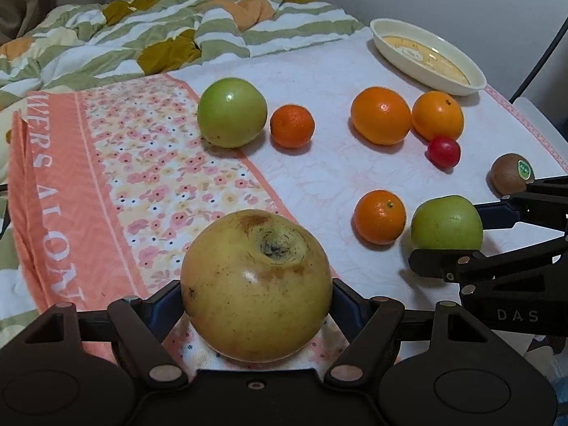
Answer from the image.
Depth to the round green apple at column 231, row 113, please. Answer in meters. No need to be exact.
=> Roughly 0.21 meters from the viewpoint.
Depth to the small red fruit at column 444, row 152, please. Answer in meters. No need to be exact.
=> Roughly 0.24 meters from the viewpoint.
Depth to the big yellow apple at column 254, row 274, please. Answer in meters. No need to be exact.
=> Roughly 0.11 meters from the viewpoint.
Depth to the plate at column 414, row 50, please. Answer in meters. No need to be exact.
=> Roughly 0.40 meters from the viewpoint.
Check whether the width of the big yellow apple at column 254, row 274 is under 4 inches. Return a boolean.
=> true
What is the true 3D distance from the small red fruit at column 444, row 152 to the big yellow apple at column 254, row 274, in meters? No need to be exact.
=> Roughly 0.23 meters in a straight line.
